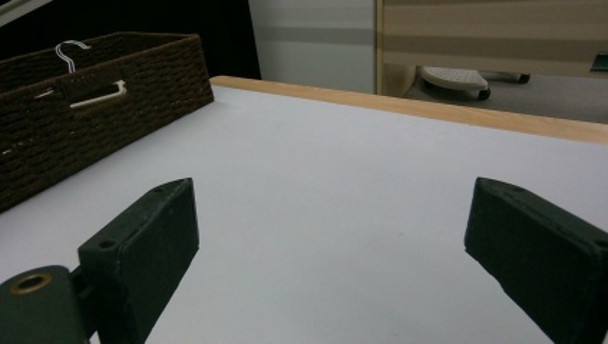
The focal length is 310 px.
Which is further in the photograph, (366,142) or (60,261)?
(366,142)

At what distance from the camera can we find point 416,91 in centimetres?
191.2

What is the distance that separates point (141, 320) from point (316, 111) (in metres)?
0.451

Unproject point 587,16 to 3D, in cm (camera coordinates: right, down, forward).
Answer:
(93.5, -51.3, 102.5)

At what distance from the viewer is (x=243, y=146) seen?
0.434 meters

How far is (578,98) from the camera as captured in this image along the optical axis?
1593 millimetres

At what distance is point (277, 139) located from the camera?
0.439 metres

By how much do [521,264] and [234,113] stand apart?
1.641 ft

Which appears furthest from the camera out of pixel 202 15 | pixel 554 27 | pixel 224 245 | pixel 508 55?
pixel 202 15

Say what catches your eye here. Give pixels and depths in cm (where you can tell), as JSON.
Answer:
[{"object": "basket", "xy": [108, 135], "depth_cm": 45.0}, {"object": "metal hook", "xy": [70, 65]}]

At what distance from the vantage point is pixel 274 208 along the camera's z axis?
1.058 ft

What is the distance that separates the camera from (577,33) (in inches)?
41.70

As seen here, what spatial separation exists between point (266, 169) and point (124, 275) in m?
0.320

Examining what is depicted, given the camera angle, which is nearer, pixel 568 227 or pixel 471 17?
pixel 568 227

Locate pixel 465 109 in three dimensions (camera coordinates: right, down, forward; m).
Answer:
(0.247, -0.095, 0.475)

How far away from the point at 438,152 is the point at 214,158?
28.3 centimetres

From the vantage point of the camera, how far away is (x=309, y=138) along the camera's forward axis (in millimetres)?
429

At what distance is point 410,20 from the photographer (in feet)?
4.372
